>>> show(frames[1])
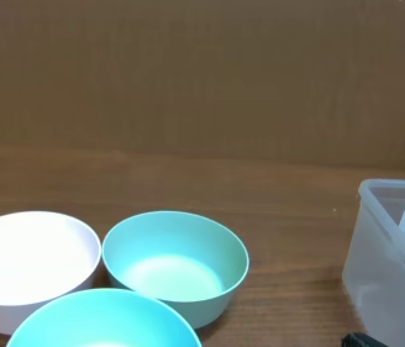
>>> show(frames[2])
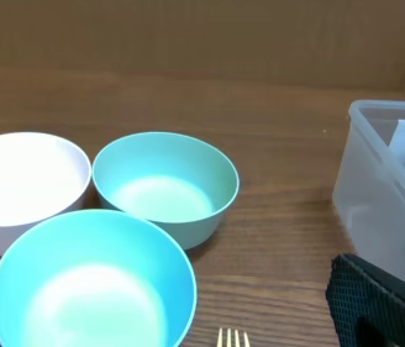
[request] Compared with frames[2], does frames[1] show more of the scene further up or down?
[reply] Up
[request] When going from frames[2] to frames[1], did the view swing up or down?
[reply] Up
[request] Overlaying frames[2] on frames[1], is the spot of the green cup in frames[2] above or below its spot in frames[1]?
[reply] Above
